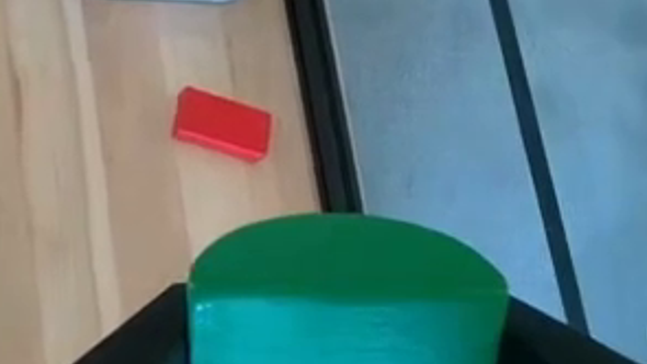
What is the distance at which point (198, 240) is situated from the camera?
1.416 ft

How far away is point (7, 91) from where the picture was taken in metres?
0.388

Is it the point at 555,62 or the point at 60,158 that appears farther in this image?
the point at 555,62

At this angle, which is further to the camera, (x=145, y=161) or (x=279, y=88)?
(x=279, y=88)

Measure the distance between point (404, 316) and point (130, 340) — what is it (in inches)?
1.32

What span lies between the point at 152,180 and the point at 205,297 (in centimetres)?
35.0

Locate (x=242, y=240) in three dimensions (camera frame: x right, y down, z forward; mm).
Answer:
(-11, 8, 97)

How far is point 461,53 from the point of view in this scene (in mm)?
1803

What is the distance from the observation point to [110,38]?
0.430 metres

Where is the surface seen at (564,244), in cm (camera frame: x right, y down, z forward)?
(59.6, 15.7, 185.1)

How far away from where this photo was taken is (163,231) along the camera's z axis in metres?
0.420

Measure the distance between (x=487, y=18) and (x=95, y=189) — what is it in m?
1.635

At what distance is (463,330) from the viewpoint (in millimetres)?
91

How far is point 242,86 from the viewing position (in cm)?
47.4

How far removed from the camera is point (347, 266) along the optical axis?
93 millimetres

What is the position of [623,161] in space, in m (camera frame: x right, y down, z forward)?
(0.816, -0.056, 2.055)

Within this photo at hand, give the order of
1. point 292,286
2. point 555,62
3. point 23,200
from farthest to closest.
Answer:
point 555,62
point 23,200
point 292,286

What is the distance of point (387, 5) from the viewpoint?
5.573 ft

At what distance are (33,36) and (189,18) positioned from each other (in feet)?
0.339

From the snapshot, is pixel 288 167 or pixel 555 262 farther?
pixel 555 262

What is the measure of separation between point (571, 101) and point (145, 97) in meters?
1.740

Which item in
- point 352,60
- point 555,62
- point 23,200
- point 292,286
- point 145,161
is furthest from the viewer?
point 555,62

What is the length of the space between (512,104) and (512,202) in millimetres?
259
